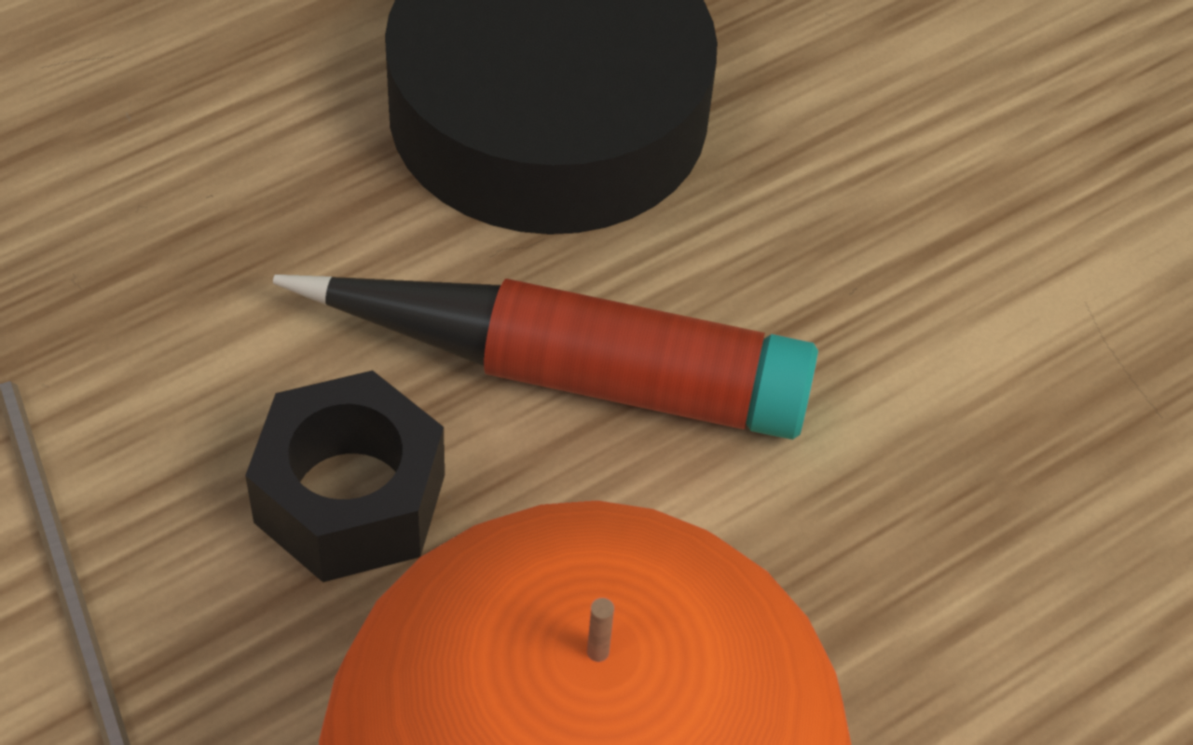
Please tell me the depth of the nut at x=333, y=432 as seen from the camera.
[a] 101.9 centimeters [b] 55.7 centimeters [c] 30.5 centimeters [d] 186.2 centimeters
[c]
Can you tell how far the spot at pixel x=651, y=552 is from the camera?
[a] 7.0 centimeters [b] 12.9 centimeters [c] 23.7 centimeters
[c]
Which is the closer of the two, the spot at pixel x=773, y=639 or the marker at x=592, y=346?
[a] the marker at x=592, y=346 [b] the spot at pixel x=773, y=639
[b]
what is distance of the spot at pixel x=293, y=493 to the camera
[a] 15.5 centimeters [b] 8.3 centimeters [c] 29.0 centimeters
[c]
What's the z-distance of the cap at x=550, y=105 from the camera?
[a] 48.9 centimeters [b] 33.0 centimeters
[b]
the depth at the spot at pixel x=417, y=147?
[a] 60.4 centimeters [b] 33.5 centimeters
[b]
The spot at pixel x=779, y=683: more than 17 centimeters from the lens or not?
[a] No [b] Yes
[b]
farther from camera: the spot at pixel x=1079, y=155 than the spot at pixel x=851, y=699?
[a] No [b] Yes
[b]
